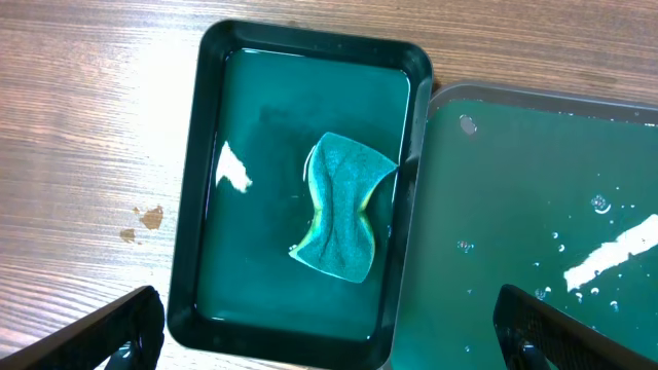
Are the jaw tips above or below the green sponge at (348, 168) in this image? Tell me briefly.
The jaw tips appear below the green sponge at (348, 168) in the image.
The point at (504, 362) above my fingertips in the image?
No.
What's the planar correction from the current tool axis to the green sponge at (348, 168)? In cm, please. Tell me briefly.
Shift 1.5 cm right and 3.4 cm down.
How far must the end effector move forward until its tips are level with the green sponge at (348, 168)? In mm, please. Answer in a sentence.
The gripper's remaining advance to be level with the green sponge at (348, 168) is 178 mm.
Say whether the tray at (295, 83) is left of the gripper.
yes
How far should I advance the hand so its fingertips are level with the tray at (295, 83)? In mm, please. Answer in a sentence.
The gripper's remaining advance to be level with the tray at (295, 83) is 240 mm.
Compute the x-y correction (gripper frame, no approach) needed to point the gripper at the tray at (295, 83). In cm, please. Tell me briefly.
It's 3.1 cm left and 2.2 cm up.
